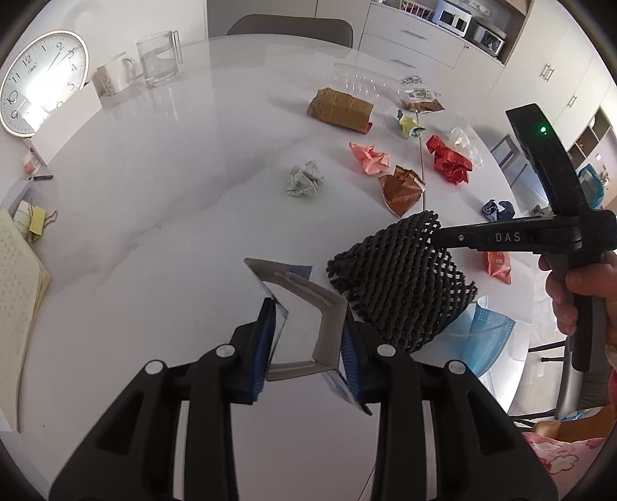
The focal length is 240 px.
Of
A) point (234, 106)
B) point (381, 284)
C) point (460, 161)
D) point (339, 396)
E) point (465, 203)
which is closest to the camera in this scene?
point (339, 396)

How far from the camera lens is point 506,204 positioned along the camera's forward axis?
0.820ft

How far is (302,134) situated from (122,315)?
0.304m

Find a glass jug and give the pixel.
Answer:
(160,62)

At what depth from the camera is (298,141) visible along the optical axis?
11.34 inches

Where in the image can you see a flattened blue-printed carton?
(304, 308)

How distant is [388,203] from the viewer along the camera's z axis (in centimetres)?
25.3

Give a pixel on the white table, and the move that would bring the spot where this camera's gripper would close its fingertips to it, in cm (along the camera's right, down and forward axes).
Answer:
[154, 192], offset (-17.4, -10.3, 10.0)

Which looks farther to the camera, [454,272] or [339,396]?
[454,272]

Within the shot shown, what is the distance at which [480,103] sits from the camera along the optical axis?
1.347 meters

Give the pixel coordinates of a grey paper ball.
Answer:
[304,179]

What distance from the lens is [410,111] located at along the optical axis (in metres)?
0.381

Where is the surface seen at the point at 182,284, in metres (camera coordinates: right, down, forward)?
(-0.109, 0.029, 0.192)

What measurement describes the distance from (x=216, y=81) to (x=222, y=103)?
0.111m

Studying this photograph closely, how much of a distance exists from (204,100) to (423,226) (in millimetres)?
389

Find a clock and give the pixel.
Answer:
(39,84)

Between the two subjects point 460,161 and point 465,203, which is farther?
point 465,203

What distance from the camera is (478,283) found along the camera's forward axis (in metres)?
0.229

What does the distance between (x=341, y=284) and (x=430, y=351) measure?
11.2 centimetres

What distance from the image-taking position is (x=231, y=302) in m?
0.192

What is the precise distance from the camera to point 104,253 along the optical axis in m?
0.192

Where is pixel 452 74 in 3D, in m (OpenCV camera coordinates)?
(1.225, -1.467, 1.255)
